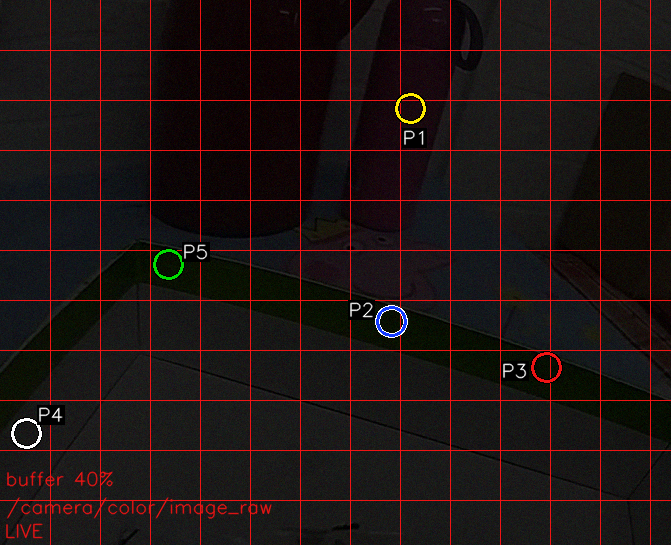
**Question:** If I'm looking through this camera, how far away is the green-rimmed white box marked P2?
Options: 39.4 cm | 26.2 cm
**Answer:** 26.2 cm

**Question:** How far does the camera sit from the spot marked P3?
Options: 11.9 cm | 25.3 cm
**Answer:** 25.3 cm

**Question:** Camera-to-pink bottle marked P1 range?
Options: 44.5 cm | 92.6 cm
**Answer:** 44.5 cm

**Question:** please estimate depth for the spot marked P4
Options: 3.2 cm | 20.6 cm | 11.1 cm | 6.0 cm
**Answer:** 20.6 cm

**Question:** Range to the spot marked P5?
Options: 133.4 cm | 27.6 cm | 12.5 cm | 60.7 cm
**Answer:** 27.6 cm

